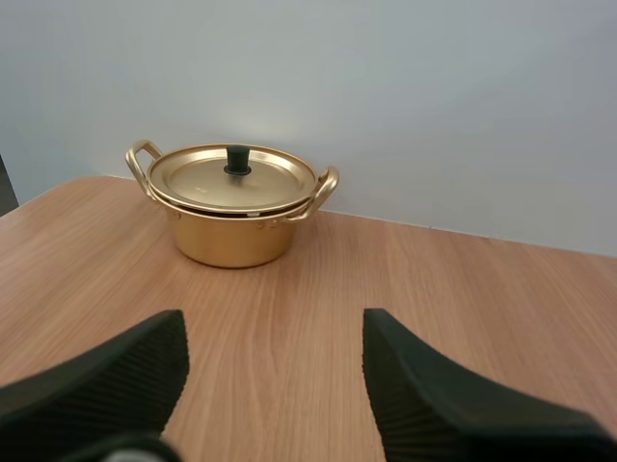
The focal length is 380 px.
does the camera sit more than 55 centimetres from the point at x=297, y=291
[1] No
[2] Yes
[1] No

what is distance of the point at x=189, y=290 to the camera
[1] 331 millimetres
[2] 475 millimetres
[1] 331 millimetres

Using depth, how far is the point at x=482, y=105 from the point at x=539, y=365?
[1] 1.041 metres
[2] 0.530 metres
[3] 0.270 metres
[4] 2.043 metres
[3] 0.270 metres

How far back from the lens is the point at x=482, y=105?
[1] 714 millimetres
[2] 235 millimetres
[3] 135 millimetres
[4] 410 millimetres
[4] 410 millimetres

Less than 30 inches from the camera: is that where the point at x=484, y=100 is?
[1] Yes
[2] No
[1] Yes

